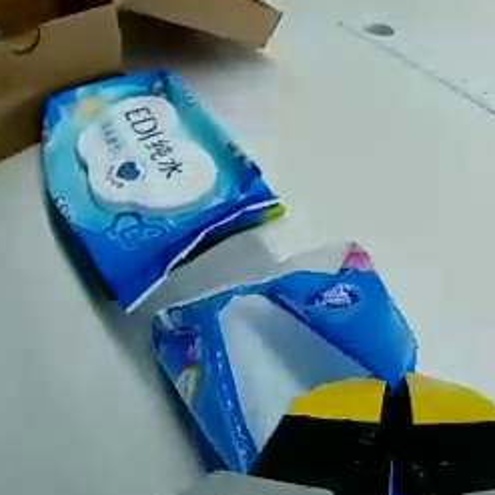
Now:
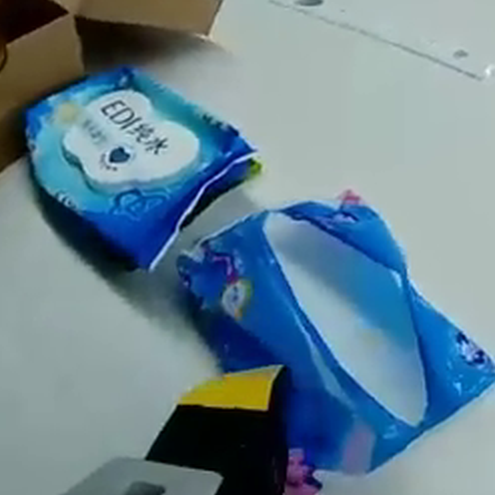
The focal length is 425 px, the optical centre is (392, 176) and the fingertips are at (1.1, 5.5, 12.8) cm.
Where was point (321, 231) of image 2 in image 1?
[295, 318]
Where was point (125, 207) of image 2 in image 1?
[120, 231]
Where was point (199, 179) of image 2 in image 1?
[204, 219]
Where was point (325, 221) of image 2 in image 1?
[300, 306]
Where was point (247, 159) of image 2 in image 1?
[263, 206]
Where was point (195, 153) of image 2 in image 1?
[210, 185]
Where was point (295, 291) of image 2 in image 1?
[241, 394]
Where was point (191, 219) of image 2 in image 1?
[185, 263]
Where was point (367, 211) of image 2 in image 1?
[371, 280]
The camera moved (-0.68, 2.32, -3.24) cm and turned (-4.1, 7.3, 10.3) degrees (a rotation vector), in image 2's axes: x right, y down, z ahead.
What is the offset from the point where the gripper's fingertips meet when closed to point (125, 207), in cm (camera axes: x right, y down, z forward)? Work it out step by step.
Match in image 1: (120, 231)
Lens distortion: significant, but it mostly cancels in the depth
Without the rotation = (120, 231) rotated by (4.1, -7.3, -10.3) degrees = (54, 261)
Disparity in x = 54 - 125 = -71 px
Pixels from centre = 54 - 392 = -338 px
Depth = (focal length × move right - pixels from centre × move ahead) / disparity = (425 × (-0.68) - (-338) × (-3.24)) / (-71) = (-289 - 1095.12) / (-71) = -1384.12 / (-71) = 19.5 cm
Right of the camera ≈ -14.3 cm
Down from the camera ≈ 1.7 cm
Offset = (right, down, depth) - fingertips = (-14.3, 1.7, 19.5) - (1.1, 5.5, 12.8) = (-15.4, -3.8, 6.7) cm
Between the fingers? no
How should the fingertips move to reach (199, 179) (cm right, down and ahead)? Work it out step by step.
Match in image 1: (204, 219)
Lens distortion: significant, but it mostly cancels in the depth
Without the rotation = (204, 219) rotated by (4.1, -7.3, -10.3) degrees = (146, 230)
Disparity in x = 146 - 199 = -53 px
Pixels from centre = 146 - 392 = -246 px
Depth = (focal length × move right - pixels from centre × move ahead) / disparity = (425 × (-0.68) - (-246) × (-3.24)) / (-53) = (-289 - 797.04) / (-53) = -1086.04 / (-53) = 20.5 cm
Right of the camera ≈ -10.1 cm
Down from the camera ≈ 0.1 cm
Offset = (right, down, depth) - fingertips = (-10.1, 0.1, 20.5) - (1.1, 5.5, 12.8) = (-11.2, -5.4, 7.7) cm
Between the fingers? no
